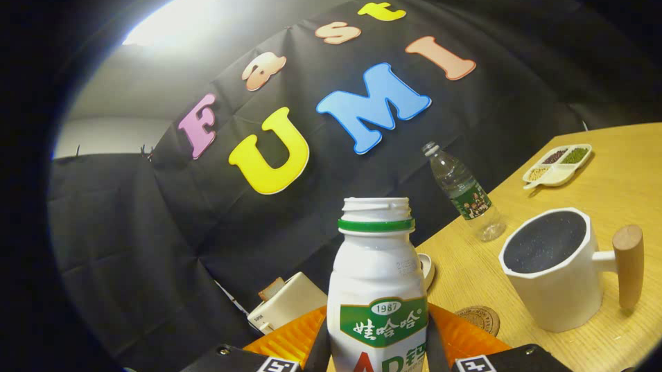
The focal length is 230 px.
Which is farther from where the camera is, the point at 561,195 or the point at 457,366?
the point at 561,195

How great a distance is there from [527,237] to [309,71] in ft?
3.167

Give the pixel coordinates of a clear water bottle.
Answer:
[464,193]

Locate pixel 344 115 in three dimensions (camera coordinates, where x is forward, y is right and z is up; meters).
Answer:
(0.785, 0.038, 0.292)

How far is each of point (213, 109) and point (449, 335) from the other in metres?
1.200

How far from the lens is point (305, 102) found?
0.827m

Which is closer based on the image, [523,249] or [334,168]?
[523,249]

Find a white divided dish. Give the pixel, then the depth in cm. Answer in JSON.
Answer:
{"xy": [557, 166], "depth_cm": 30.2}

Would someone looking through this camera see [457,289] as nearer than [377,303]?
No

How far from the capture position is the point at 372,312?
86 millimetres

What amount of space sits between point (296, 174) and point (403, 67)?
24.26 inches

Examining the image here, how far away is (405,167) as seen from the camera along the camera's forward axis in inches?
28.47

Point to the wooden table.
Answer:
(631, 186)

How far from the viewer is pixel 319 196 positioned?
2.568 feet

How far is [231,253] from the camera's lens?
0.846 metres

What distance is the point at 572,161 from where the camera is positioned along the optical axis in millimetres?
270

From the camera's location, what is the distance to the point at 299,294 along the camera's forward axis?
1.428ft

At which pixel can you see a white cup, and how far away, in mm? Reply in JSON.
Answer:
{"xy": [552, 273], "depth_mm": 68}

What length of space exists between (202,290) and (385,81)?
1.202 m

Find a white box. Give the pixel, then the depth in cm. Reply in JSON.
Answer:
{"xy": [286, 303], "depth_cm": 39.2}

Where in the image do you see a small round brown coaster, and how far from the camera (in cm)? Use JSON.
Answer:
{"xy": [480, 318], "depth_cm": 15.0}

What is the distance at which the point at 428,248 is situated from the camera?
1.460 ft

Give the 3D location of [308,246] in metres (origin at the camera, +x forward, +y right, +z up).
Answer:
(0.776, -0.087, -0.242)
